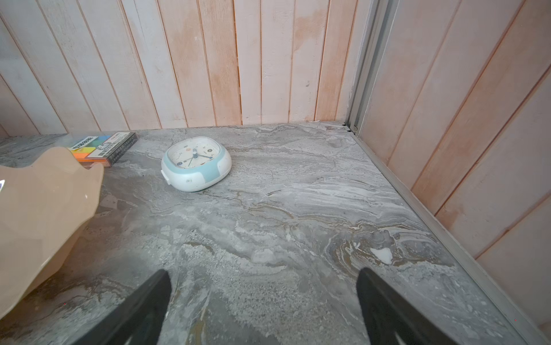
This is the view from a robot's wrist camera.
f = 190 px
[request] so is the white clock left of the tool tip or what
1: Yes
2: No
[reply] 1
[request] Distance the end effector must still advance to draw level with the white clock?
1: 203 mm
2: 96 mm
3: 140 mm
[reply] 1
